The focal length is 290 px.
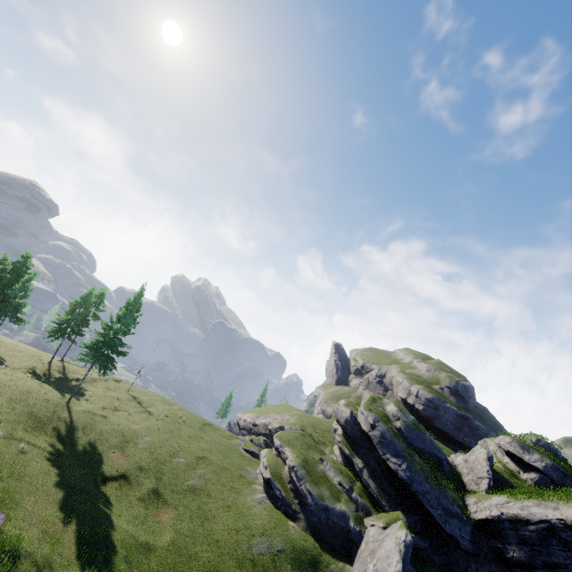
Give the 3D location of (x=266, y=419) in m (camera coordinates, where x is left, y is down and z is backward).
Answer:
(3.52, 24.50, -52.44)

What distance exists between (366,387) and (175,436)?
4357 cm

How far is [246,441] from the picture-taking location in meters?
45.4

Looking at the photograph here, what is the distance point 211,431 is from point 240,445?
5.33 meters

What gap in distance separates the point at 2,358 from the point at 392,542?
164ft

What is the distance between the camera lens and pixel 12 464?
2009cm

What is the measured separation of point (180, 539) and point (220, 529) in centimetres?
391

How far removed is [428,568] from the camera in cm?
2609

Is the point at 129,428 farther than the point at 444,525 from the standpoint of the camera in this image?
Yes

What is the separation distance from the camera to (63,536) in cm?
1795

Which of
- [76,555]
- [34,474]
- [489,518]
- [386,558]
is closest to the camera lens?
[76,555]

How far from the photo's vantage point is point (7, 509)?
16.6 meters

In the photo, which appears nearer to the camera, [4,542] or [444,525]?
[4,542]

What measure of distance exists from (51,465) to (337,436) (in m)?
30.2

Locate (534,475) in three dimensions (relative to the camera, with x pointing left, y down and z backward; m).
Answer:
(-26.52, 20.21, -30.58)

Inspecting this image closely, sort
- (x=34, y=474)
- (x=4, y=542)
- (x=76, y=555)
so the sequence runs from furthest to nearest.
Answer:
(x=34, y=474) → (x=76, y=555) → (x=4, y=542)

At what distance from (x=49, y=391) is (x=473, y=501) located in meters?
45.4

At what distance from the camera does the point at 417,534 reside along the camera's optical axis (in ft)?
91.4

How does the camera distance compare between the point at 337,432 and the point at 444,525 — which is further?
the point at 337,432

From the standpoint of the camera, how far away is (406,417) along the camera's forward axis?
34750 mm

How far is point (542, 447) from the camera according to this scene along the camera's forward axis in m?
32.8

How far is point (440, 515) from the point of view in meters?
26.8

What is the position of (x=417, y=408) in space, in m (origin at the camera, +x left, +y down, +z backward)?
(-24.16, 22.52, -52.41)
